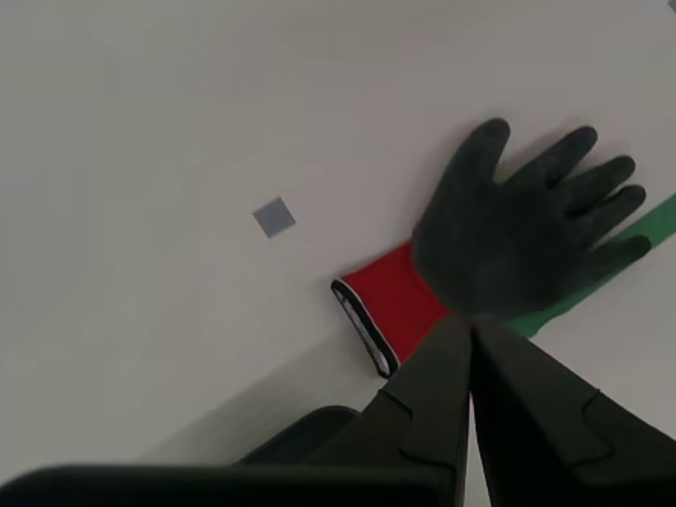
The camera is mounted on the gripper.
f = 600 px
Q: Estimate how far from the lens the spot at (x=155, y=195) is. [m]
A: 0.440m
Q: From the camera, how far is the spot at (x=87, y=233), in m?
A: 0.432m
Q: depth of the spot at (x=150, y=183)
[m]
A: 0.442m
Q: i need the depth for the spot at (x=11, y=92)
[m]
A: 0.454m
